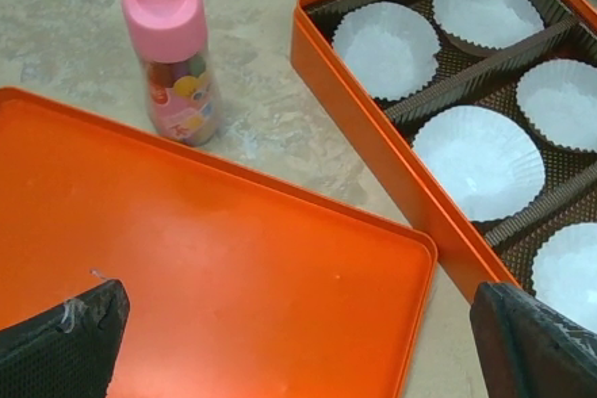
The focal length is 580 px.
> Should an alarm that triggers when the orange lid is left of the gripper in the camera view stay silent? Return JSON.
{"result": "no"}
> Scanning the photo from top to bottom, do you reach the pink-capped bottle at (173, 56) before the orange lid? Return JSON.
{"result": "yes"}
